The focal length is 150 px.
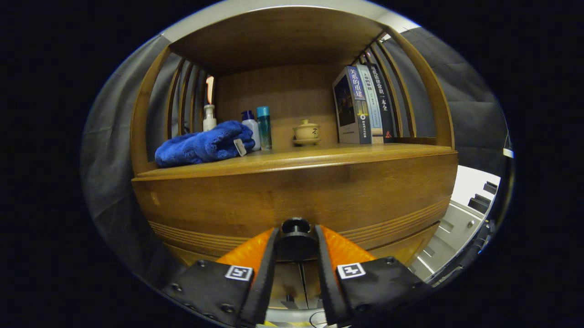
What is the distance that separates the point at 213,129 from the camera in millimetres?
232

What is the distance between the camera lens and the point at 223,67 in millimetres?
374

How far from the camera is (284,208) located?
154 millimetres

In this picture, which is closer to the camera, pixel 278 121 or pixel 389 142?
pixel 389 142

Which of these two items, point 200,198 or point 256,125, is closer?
point 200,198

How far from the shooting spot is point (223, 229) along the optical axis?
0.515 feet

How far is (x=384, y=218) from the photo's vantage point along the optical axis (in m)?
0.16

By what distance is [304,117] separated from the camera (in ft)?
1.63

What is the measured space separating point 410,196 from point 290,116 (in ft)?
1.51

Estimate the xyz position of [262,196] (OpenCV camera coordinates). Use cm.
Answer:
(-3.5, 3.1, 15.2)

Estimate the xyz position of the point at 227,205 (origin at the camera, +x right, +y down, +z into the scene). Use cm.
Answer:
(-7.7, 4.6, 15.2)

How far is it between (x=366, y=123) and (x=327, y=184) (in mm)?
259

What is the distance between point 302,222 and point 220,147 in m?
0.18

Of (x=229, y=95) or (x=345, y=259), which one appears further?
(x=229, y=95)

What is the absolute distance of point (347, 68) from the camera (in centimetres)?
28.5

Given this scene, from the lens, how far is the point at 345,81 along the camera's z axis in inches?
12.88

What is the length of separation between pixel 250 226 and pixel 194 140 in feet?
0.56

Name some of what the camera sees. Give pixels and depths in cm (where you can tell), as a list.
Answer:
- countertop [346, 155]
- wooden top board [283, 36]
- small lidded ceramic cup [306, 132]: 41.5 cm
- white pump bottle [209, 118]: 39.0 cm
- teal bottle [264, 127]: 42.3 cm
- blue towel [203, 145]: 18.9 cm
